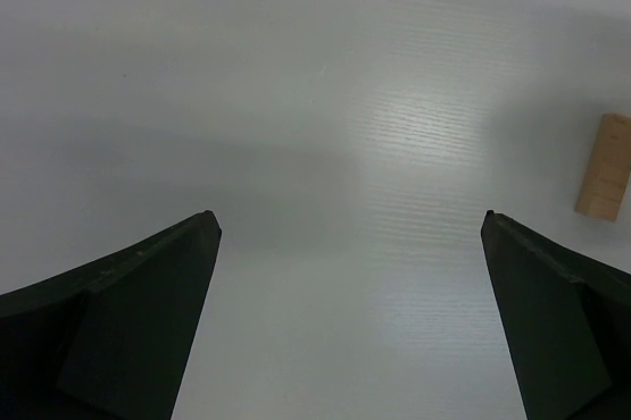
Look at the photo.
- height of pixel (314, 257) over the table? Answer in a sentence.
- It's 0.0 cm up.
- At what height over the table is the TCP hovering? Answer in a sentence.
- The drop is 15.4 cm.
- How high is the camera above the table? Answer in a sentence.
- It's 30.0 cm up.
